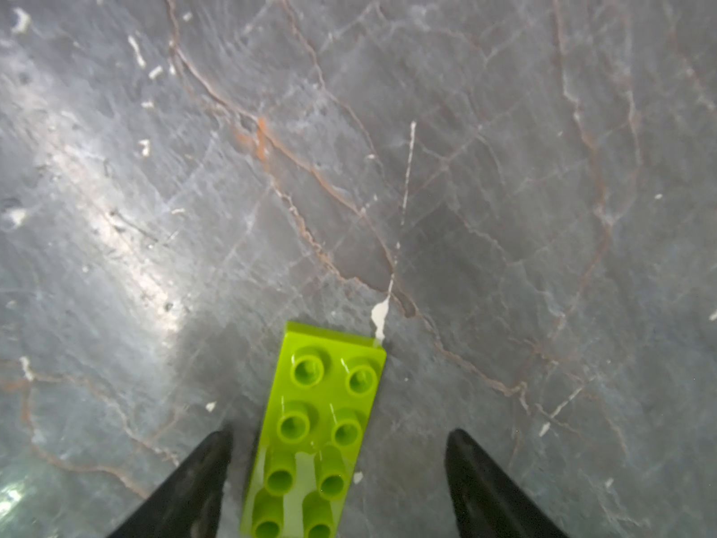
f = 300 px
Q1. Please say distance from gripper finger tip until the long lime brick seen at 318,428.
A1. 0.009 m.

